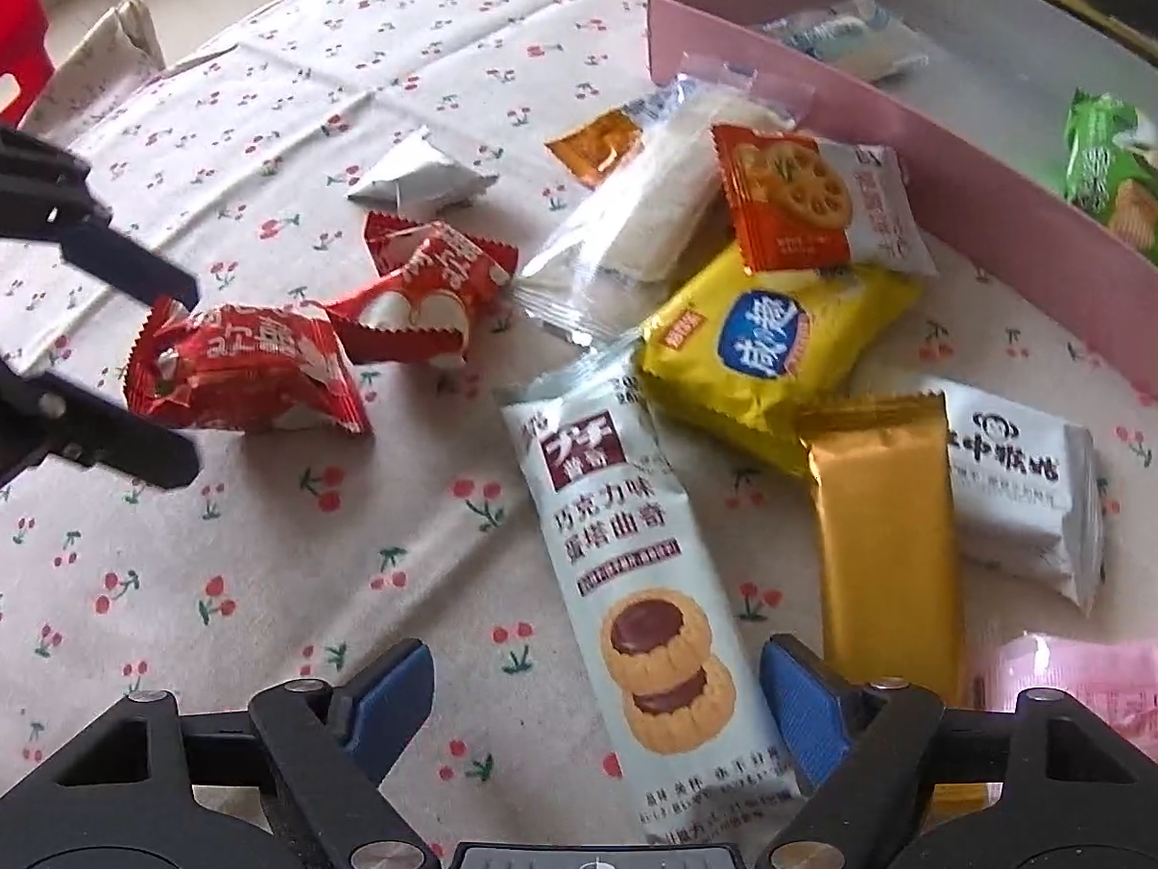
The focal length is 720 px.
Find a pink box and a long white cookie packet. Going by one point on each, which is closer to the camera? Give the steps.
Pink box: pixel (935, 132), depth ≈ 20.5 cm
Long white cookie packet: pixel (638, 574), depth ≈ 14.9 cm
Compare the depths: 14.9 < 20.5
Closer to the camera: long white cookie packet
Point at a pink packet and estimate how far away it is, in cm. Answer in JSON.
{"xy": [1137, 699], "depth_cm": 13.2}
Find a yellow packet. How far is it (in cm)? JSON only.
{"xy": [777, 363], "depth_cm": 18.4}
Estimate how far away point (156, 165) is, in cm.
28.9
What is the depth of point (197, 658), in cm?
16.9
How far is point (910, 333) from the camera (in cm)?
21.7
